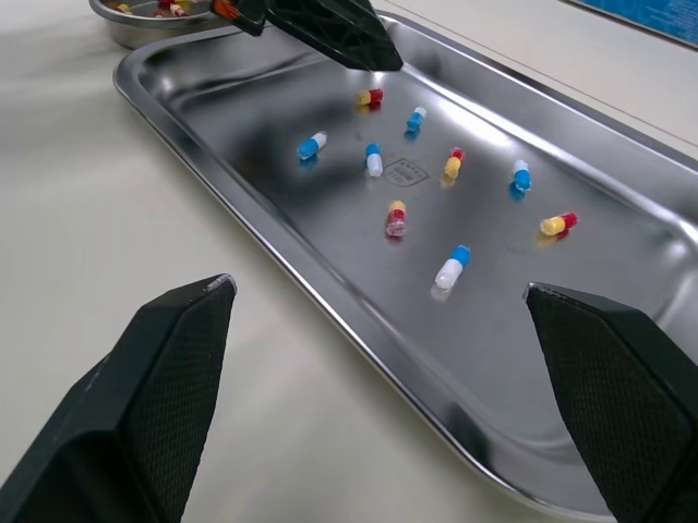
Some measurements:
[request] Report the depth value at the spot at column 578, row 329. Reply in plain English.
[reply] Relative to the camera, the spot at column 578, row 329 sits at a depth of 0.081 metres.
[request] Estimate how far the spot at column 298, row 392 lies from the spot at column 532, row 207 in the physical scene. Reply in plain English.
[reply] Taking depth into account, the spot at column 532, row 207 and the spot at column 298, row 392 are 0.162 metres apart.
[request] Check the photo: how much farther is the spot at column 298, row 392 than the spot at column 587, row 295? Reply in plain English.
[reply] Compared with the spot at column 587, row 295, the spot at column 298, row 392 is farther from the lens by 0.062 metres.
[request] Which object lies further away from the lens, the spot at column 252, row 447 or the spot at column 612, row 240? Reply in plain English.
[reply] Depth comparison of the spot at column 252, row 447 and the spot at column 612, row 240: the farther is the spot at column 612, row 240.
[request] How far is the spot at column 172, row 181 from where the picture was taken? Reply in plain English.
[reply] The distance from the camera to the spot at column 172, row 181 comes out to 0.213 metres.
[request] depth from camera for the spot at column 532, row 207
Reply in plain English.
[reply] Seen from the camera, the spot at column 532, row 207 lies at a depth of 0.230 metres.
